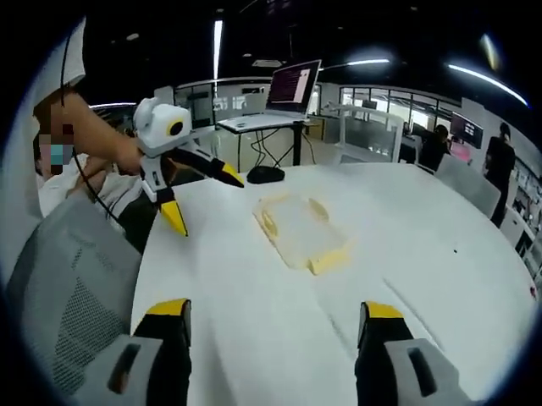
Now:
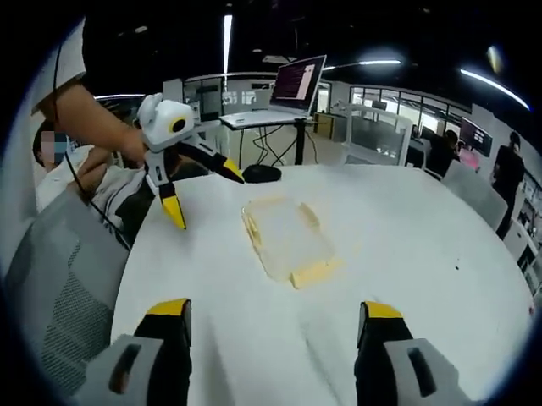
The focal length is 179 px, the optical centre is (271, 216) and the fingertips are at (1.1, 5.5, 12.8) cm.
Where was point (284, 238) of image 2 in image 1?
[297, 231]
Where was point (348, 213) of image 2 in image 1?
[352, 207]
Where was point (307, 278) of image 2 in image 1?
[324, 265]
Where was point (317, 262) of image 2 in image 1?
[330, 251]
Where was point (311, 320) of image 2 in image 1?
[331, 304]
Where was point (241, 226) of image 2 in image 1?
[254, 222]
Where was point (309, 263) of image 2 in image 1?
[323, 252]
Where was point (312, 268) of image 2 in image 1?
[327, 256]
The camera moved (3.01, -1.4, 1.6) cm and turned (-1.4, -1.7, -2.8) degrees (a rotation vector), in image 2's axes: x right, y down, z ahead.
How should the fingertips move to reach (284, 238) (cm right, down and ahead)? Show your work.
Same point in image 1: (297, 231)
Lens distortion: small
Without the rotation = (297, 231) rotated by (1.4, 1.7, 2.8) degrees = (302, 228)
Disparity in x = 302 - 284 = 18 px
Pixels from centre = 302 - 271 = 31 px
Depth = (focal length · move right - pixels from centre · move ahead) / disparity = (179 · 3.01 - 31 · 1.6) / 18 = (538.79 - 49.6) / 18 = 489.19 / 18 = 27.2 cm
Right of the camera ≈ 2.0 cm
Down from the camera ≈ 3.5 cm
From the fingertips = (right, down, depth) - fingertips = (2.0, 3.5, 27.2) - (1.1, 5.5, 12.8) = (0.9, -2.0, 14.4) cm
Between the fingers? no
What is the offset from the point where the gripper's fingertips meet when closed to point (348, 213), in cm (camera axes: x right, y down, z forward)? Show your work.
Same point in image 1: (352, 207)
Lens distortion: too large to triangulate
Depth ≈ 34.0 cm
Right of the camera ≈ 15.7 cm
Down from the camera ≈ -0.5 cm
From the fingertips = (right, down, depth) - fingertips = (15.7, -0.5, 34.0) - (1.1, 5.5, 12.8) = (14.6, -6.0, 21.2) cm
Between the fingers? no
